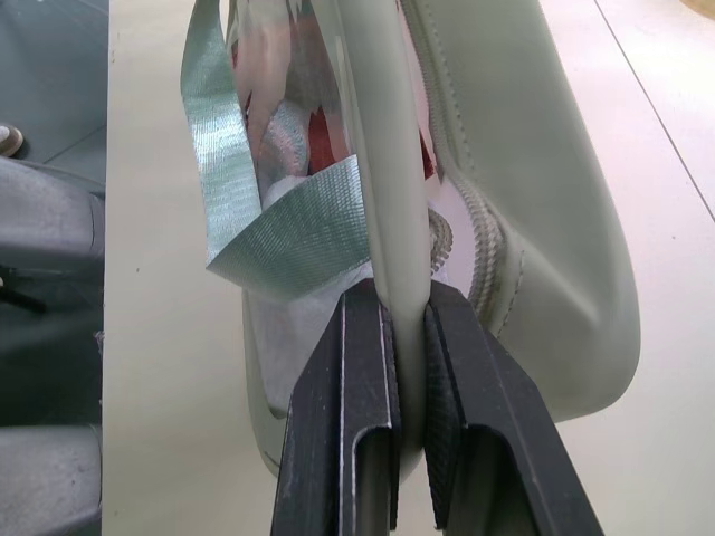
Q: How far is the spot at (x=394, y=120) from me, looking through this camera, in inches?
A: About 3.1 inches.
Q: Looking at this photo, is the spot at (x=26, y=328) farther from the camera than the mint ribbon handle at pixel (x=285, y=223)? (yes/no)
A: Yes.
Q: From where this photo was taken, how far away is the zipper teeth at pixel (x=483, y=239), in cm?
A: About 9.2 centimetres.
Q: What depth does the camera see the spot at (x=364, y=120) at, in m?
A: About 0.079 metres.
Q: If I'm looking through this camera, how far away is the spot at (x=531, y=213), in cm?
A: About 10.2 centimetres.
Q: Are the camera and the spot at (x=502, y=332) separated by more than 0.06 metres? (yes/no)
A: Yes.
